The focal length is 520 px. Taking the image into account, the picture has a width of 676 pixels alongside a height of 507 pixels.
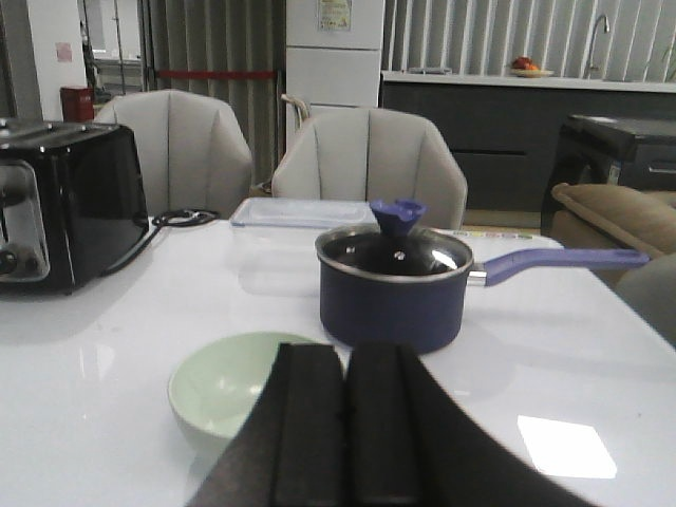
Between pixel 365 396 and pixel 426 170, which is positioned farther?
pixel 426 170

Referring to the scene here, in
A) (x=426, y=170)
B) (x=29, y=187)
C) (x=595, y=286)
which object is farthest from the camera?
(x=426, y=170)

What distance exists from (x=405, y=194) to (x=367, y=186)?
11.2 cm

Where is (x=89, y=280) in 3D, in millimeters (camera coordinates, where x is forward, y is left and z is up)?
(651, 305, -49)

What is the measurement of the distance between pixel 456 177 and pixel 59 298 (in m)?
0.967

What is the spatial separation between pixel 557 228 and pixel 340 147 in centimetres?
87.3

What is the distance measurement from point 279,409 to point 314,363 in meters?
0.016

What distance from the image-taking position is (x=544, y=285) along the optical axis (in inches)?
28.60

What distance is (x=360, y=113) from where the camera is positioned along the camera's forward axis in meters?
1.439

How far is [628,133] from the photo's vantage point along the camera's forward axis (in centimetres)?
180.8

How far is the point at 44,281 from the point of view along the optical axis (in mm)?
606

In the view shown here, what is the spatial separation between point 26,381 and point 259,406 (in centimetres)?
47.5

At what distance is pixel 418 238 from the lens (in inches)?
22.34

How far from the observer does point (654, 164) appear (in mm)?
1769

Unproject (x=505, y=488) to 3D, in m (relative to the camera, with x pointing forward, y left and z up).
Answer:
(0.070, -0.023, -0.033)

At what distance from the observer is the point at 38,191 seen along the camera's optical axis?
22.82 inches

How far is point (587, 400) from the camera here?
478mm

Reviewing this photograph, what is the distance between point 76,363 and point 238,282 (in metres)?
0.232

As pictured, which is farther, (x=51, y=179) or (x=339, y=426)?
(x=51, y=179)

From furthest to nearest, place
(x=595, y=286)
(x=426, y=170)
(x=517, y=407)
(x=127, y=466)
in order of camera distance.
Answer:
(x=426, y=170) > (x=595, y=286) > (x=517, y=407) > (x=127, y=466)

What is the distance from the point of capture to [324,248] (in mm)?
561

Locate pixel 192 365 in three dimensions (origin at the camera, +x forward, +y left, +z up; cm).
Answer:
(42.4, 11.5, -10.1)

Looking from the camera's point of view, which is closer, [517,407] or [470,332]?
[517,407]
